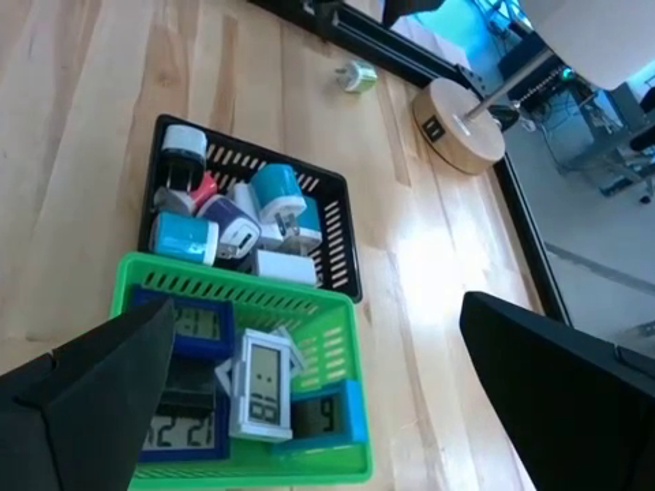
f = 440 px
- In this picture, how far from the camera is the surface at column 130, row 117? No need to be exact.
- 338 mm.
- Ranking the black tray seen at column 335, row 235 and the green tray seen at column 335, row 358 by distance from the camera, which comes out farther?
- The black tray.
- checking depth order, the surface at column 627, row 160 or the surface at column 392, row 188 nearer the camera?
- The surface at column 392, row 188.
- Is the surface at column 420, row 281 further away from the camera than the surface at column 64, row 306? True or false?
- True.
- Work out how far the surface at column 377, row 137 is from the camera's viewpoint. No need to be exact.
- 526 mm.
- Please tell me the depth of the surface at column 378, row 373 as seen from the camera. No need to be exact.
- 364 mm.
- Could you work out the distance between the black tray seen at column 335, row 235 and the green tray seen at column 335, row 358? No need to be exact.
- 98 mm.
